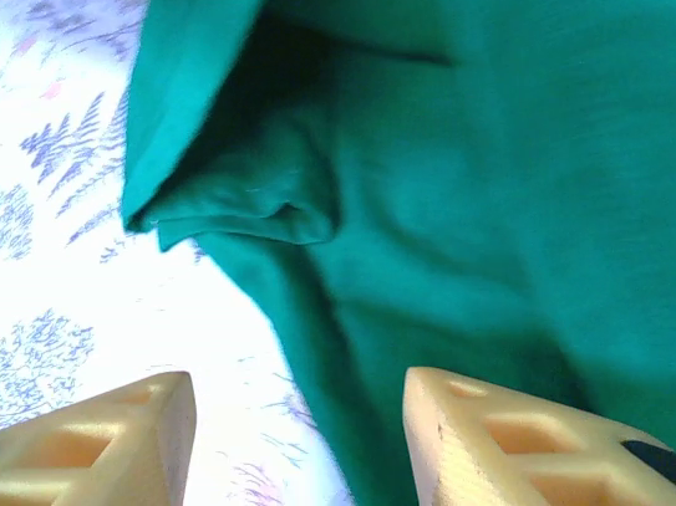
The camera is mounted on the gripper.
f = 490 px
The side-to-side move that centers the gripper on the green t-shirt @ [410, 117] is 44 millimetres to the right.
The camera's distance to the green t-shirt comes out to 184 millimetres.
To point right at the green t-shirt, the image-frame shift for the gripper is up.
